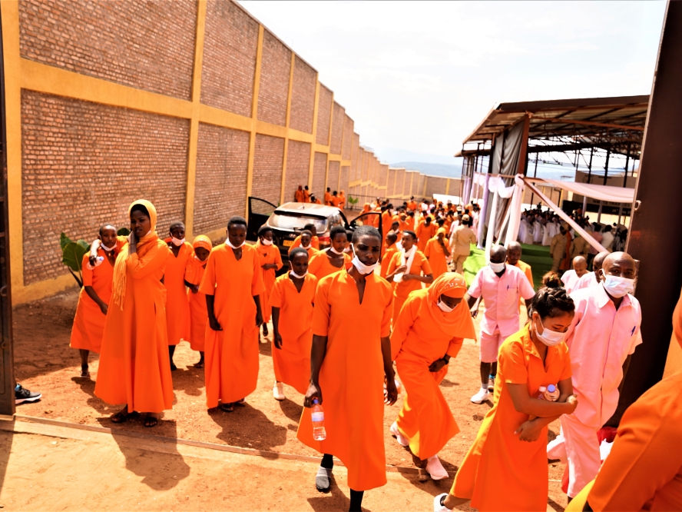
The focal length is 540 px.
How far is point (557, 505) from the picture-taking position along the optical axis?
4.36m

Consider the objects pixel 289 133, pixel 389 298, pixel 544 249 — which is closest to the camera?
pixel 389 298

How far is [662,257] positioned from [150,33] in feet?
40.6

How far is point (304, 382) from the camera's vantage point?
6.04m

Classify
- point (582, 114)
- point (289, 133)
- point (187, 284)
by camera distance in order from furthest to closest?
point (289, 133)
point (582, 114)
point (187, 284)

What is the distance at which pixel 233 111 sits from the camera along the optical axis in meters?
18.8

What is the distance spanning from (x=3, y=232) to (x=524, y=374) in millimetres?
4512

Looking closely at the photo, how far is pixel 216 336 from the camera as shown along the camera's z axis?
225 inches

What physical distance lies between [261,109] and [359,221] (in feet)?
19.8

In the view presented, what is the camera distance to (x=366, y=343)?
12.9ft

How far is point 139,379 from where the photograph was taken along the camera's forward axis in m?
5.01

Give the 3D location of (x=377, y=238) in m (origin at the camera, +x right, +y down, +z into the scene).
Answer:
(0.26, -0.12, 3.88)

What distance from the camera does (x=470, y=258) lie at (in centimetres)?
1815

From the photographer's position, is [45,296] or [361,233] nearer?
[361,233]

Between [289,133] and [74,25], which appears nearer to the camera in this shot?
[74,25]

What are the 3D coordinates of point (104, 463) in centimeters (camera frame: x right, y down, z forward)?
(-189, 166, 435)

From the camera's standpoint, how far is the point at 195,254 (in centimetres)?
714

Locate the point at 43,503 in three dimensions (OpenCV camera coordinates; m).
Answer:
(-2.05, 1.70, 3.76)

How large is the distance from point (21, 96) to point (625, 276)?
373 inches

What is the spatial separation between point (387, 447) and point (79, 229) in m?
8.33

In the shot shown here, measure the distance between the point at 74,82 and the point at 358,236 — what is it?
29.1ft

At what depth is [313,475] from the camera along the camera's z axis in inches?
178

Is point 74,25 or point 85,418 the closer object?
point 85,418
